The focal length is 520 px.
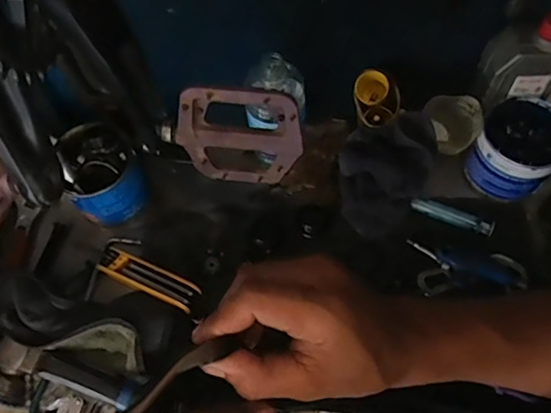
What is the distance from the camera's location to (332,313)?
0.905ft

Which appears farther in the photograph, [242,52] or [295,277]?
[242,52]

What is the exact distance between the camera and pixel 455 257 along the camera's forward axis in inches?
23.46

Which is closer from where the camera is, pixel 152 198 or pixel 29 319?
pixel 29 319

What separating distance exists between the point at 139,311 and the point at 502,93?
0.498 meters

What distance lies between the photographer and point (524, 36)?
1.941 ft

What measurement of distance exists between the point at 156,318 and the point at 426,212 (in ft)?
1.141

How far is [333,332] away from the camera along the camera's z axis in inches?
10.93

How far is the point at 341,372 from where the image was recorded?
11.65 inches

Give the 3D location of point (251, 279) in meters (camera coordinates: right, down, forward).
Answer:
(-0.013, 0.041, 0.289)

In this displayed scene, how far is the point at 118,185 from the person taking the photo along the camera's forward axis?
61.9cm

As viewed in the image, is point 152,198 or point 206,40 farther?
point 152,198

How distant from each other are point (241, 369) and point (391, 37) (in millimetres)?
452

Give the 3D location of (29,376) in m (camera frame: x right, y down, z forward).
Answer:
(-0.269, 0.186, 0.574)

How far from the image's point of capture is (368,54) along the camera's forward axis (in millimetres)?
633

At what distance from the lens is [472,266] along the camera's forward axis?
0.593 m

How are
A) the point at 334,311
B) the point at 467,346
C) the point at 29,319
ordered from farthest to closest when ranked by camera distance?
the point at 29,319 > the point at 467,346 > the point at 334,311

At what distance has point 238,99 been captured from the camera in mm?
370

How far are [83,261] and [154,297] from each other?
0.116 m

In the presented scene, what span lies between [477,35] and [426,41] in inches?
2.22

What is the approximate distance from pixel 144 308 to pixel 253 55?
1.076 feet

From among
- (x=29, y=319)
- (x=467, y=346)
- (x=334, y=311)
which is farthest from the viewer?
(x=29, y=319)

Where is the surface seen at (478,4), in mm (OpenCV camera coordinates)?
(210, -209, 529)
